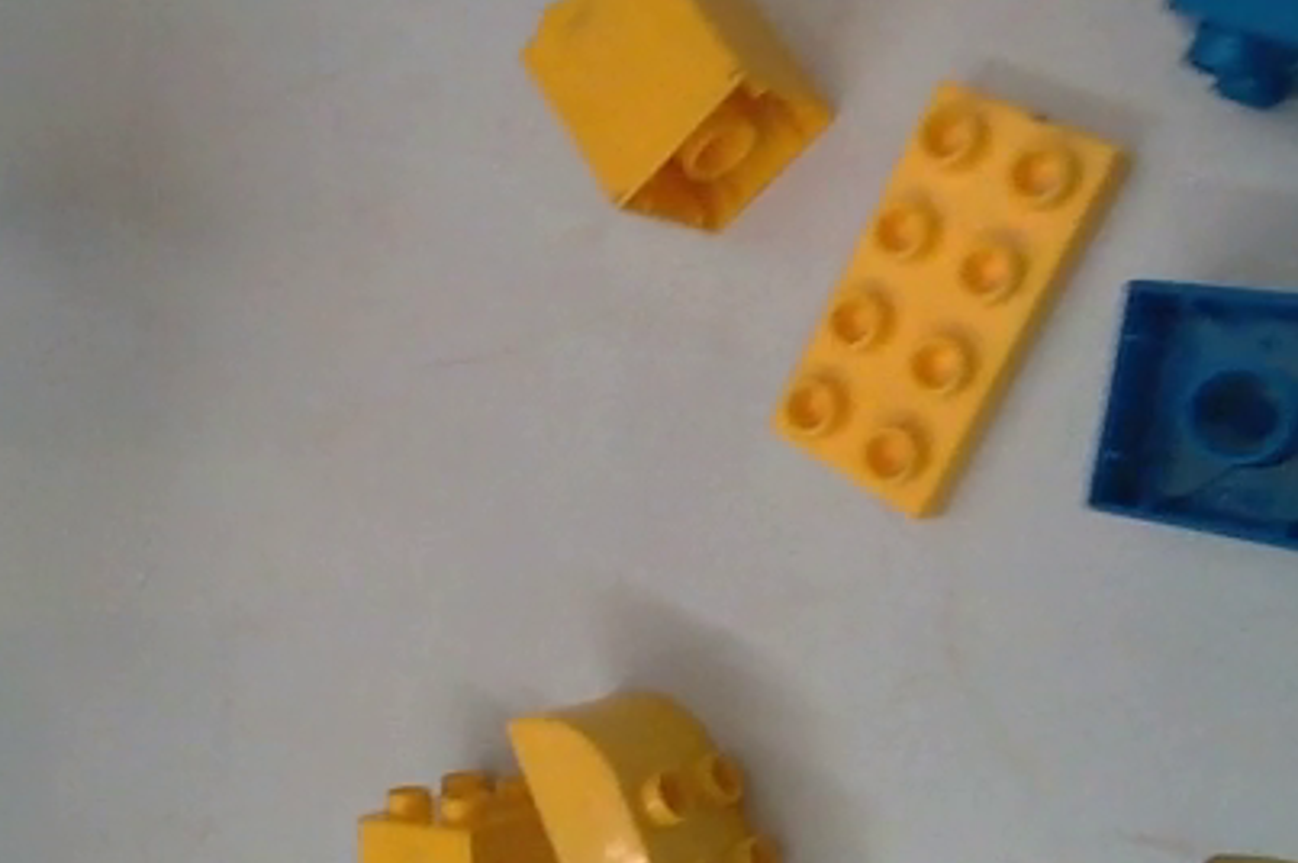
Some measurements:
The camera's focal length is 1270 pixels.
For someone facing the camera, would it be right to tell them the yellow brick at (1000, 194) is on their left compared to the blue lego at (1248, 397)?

no

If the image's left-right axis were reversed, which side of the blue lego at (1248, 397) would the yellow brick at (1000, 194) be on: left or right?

right

